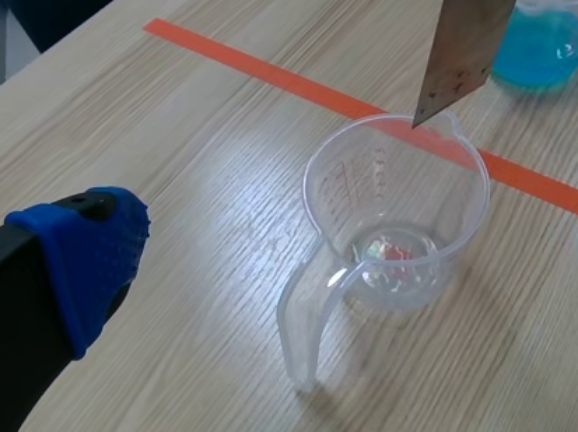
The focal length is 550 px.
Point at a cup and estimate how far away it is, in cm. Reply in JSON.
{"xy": [393, 193], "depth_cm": 35.6}
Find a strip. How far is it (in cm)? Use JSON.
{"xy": [574, 200], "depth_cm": 36.1}
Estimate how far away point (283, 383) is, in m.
0.310
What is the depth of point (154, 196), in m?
0.398
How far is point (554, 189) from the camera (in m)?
0.368
